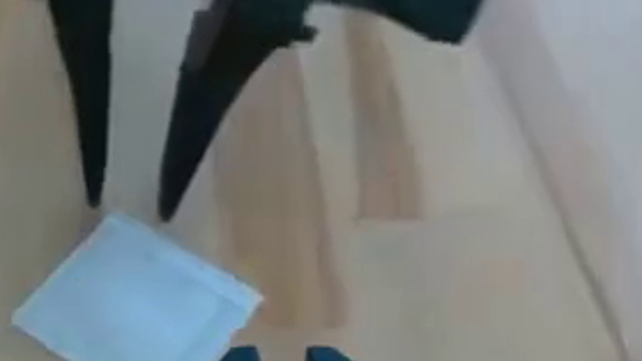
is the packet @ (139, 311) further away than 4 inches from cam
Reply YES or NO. YES
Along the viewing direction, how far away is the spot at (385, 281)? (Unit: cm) 28.1 centimeters
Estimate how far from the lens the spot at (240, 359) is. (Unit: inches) 3.8 inches
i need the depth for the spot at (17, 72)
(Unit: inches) 12.2 inches
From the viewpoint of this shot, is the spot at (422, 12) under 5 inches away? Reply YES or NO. NO
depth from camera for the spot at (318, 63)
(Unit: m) 0.351 meters
